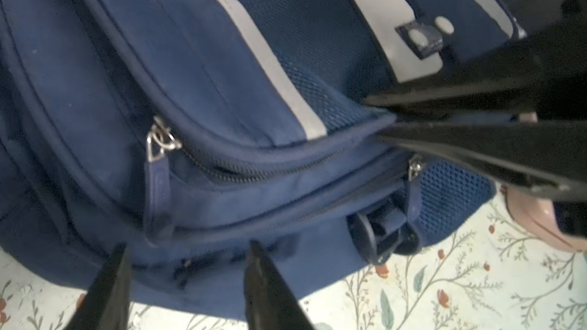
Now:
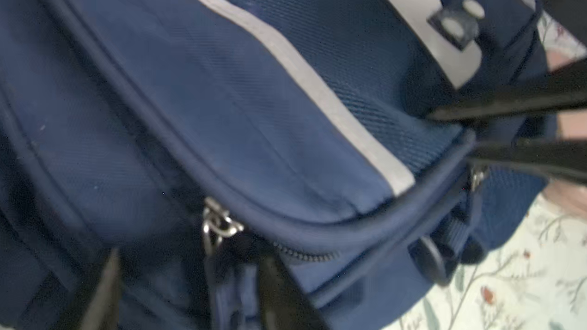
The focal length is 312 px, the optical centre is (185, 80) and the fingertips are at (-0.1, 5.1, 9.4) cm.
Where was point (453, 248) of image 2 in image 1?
[385, 229]
